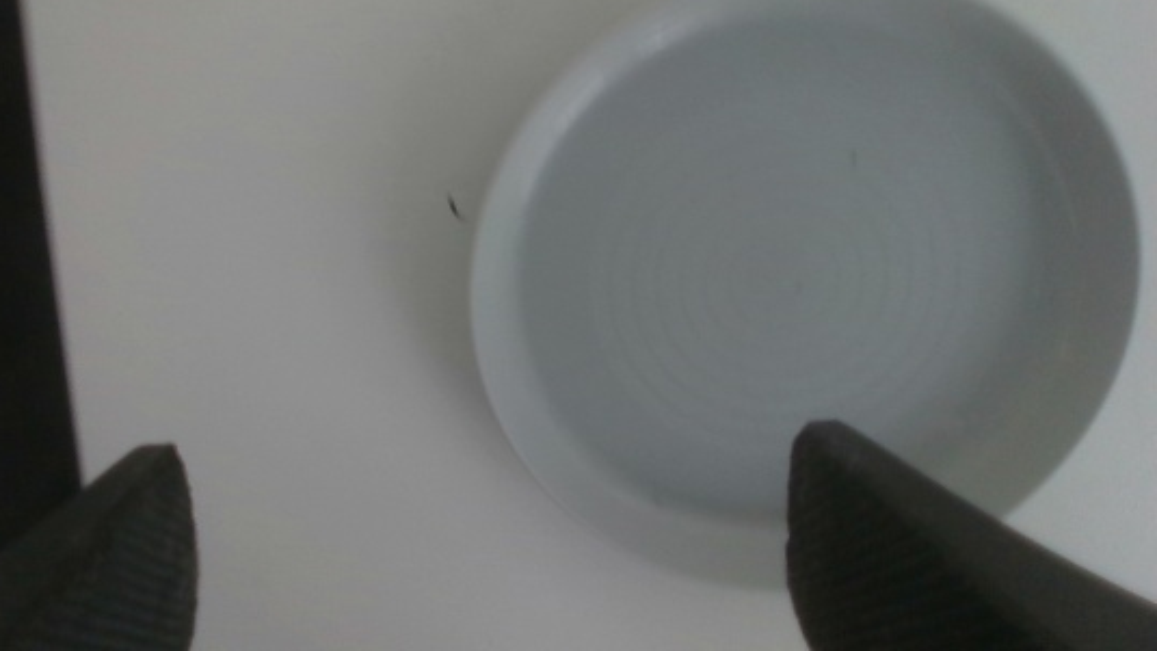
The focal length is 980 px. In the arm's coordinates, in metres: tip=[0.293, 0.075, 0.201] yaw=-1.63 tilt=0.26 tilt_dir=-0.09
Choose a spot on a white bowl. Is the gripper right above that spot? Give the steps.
White bowl: at (807, 232)
Going straight down, the gripper lands at: (478, 306)
Error right in the image ≈ 0.096 m
Error up in the image ≈ 0.019 m
Image right, in the arm's axes = (cos(yaw), sin(yaw)) = (cos(-1.63), sin(-1.63)) = (-0.059, -0.998)
Image up, in the arm's axes = (-sin(yaw), cos(yaw)) = (0.998, -0.059)
Move = error right × image right + error up × image up = 0.096 × (-0.059, -0.998) + 0.019 × (0.998, -0.059) = (0.013, -0.097) m
Goal = tip + move = (0.293, 0.075) + (0.013, -0.097) = (0.306, -0.022) m
Distance to move = √(0.013² + (-0.097)²) = 0.098 m
Lined up (within 0.02 m)? 0.098 ≥ 0.02, so no
